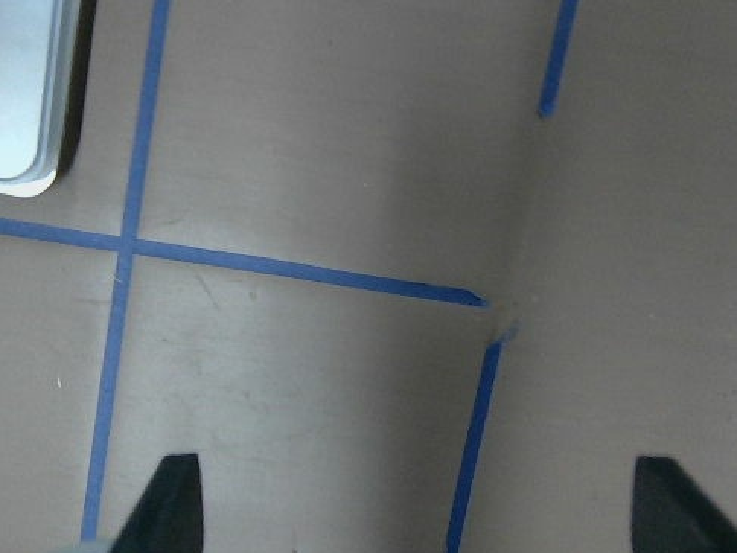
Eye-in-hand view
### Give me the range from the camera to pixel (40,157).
39.2 cm

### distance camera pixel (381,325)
45.7 cm

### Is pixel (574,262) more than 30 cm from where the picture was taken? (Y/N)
Y

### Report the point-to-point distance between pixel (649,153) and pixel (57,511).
44.6 cm

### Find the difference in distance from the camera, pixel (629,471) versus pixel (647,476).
35.3 cm

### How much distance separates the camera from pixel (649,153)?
44.2 cm

